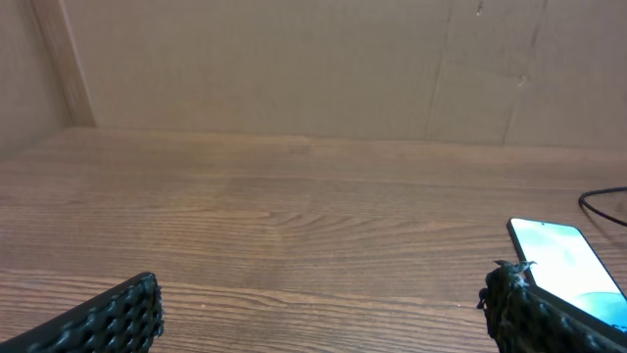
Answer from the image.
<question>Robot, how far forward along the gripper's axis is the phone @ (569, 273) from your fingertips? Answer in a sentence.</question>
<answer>Looking down the gripper's axis, the fingertips are behind the phone @ (569, 273) by 16.9cm.</answer>
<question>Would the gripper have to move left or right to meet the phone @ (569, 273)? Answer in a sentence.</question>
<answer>Relative to the gripper, the phone @ (569, 273) is on the right.</answer>
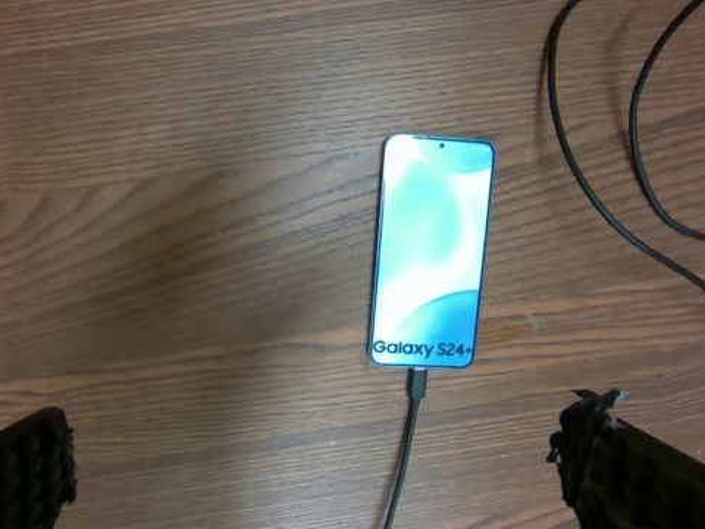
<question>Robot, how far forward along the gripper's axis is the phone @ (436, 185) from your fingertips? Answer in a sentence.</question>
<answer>Looking down the gripper's axis, the fingertips are behind the phone @ (436, 185) by 24.1cm.</answer>
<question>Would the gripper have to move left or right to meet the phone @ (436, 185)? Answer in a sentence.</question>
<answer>Relative to the gripper, the phone @ (436, 185) is on the right.</answer>
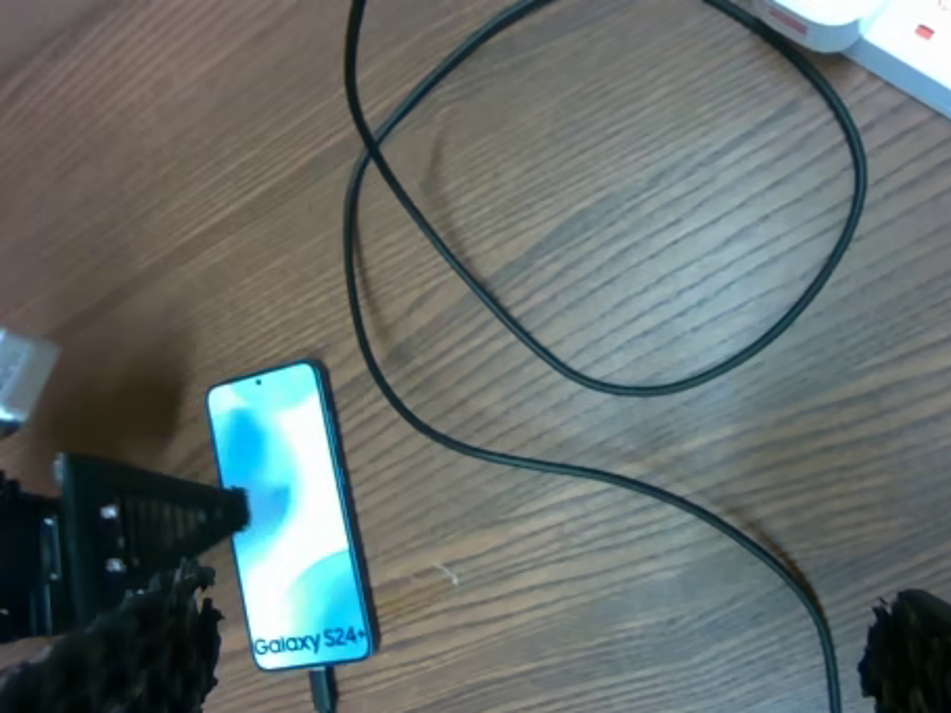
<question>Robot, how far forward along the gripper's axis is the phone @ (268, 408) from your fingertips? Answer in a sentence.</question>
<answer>Looking down the gripper's axis, the fingertips are behind the phone @ (268, 408) by 24.8cm.</answer>
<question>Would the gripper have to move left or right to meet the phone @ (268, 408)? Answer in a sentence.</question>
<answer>Relative to the gripper, the phone @ (268, 408) is on the left.</answer>
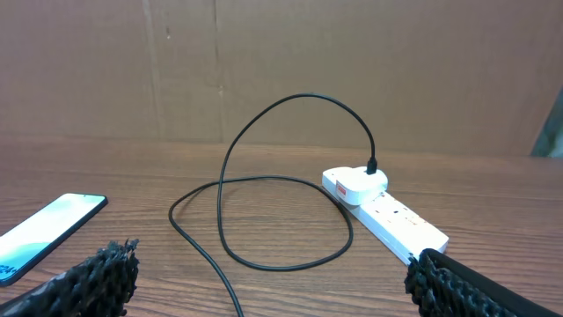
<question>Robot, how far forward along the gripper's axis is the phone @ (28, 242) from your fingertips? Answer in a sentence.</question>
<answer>Looking down the gripper's axis, the fingertips are behind the phone @ (28, 242) by 19.7cm.</answer>
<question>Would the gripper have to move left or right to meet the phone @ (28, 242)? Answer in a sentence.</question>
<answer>Relative to the gripper, the phone @ (28, 242) is on the left.</answer>
